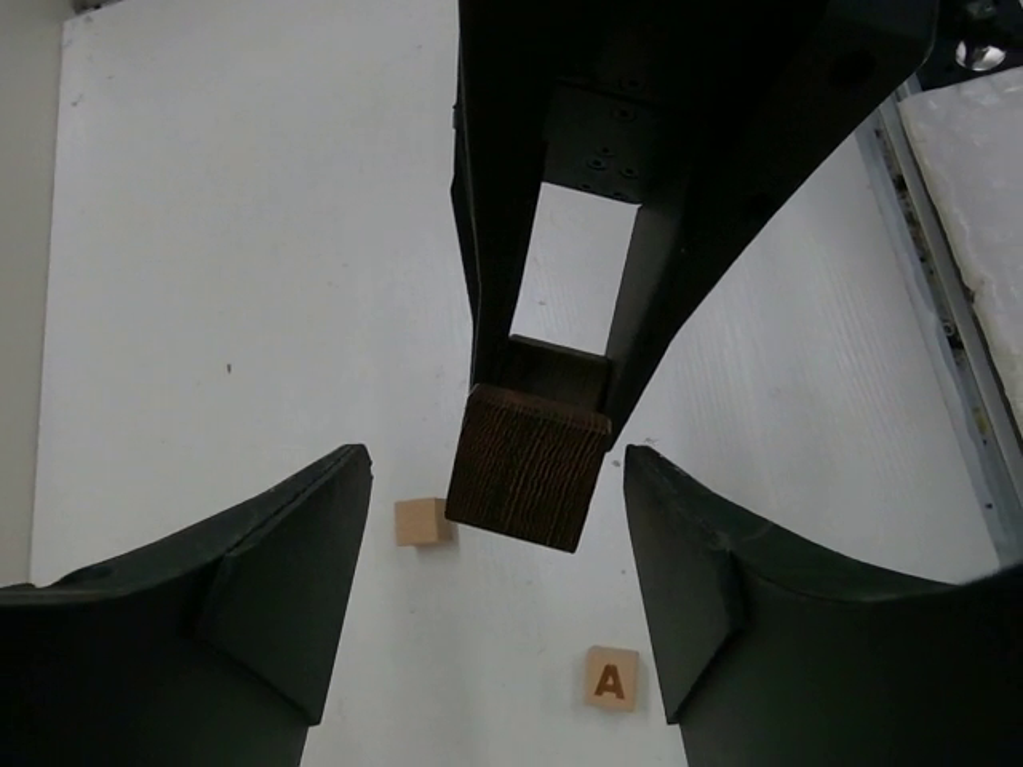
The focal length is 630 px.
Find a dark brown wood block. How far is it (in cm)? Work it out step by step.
Location: (531, 451)
Opposite edges: (457, 448), (593, 484)
Apparent size = √((593 - 457)² + (484 - 448)²) = 141 px
Actual size ≈ 3.0 cm
Distance from the camera = focal length · actual size / apparent size = 630 · 3.0 / 141 = 13.4 cm
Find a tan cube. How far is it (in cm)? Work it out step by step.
Location: (613, 667)
Opposite edges: (609, 708), (613, 649)
Apparent size = √((613 - 609)² + (708 - 649)²) = 59 px
Actual size ≈ 3.3 cm
Distance from the camera = focal length · actual size / apparent size = 630 · 3.3 / 59 = 35.2 cm
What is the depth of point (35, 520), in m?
0.515
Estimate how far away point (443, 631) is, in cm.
42.2
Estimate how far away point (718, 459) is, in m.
0.409
